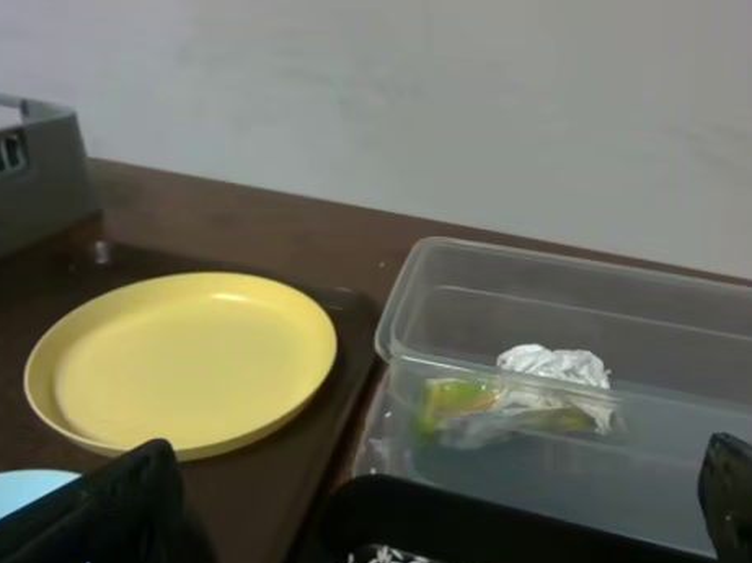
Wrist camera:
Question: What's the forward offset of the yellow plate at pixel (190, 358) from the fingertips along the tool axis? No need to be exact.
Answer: Roughly 0.24 meters.

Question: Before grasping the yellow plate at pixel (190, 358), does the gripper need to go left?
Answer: Yes.

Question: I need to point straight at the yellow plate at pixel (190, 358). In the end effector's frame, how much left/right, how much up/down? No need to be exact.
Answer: Left 0.17 meters, then down 0.12 meters.

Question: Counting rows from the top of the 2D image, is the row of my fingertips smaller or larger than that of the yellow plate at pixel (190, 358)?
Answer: Larger.

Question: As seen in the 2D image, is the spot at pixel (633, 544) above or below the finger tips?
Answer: Below.

